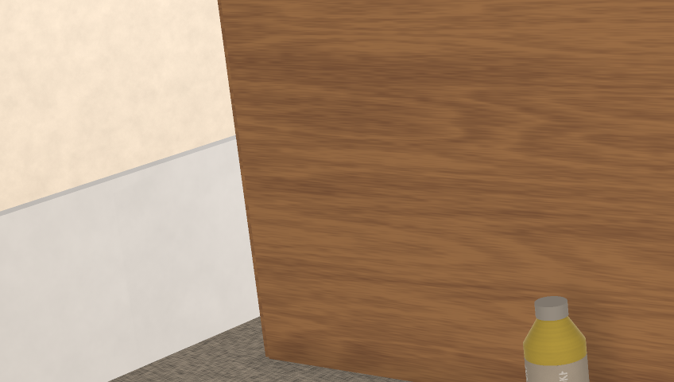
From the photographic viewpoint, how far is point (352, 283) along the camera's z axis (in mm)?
1699

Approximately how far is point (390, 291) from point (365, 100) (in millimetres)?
199

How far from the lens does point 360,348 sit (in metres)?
1.717

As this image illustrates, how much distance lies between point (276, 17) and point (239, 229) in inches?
25.51

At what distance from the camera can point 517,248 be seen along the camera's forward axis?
1.563 metres

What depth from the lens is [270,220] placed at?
1.743m

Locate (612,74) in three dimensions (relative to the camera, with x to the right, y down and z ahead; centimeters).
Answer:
(24.3, -10.3, 145.1)

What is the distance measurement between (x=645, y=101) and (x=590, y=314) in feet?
0.716

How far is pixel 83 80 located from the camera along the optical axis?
4646 mm

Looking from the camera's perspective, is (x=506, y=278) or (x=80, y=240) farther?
(x=80, y=240)

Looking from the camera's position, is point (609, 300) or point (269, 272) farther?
point (269, 272)

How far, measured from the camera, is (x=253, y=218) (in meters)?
1.757

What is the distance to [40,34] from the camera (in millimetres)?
4548

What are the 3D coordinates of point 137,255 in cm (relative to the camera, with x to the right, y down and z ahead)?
(-25.9, 8.4, 214.1)

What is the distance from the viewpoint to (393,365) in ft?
5.565

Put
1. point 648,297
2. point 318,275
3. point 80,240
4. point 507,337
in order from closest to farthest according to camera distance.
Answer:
point 648,297 → point 507,337 → point 318,275 → point 80,240

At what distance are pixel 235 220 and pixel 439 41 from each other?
30.15 inches

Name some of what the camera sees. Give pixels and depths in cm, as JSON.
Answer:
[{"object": "bottle", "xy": [555, 344], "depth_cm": 148.2}]
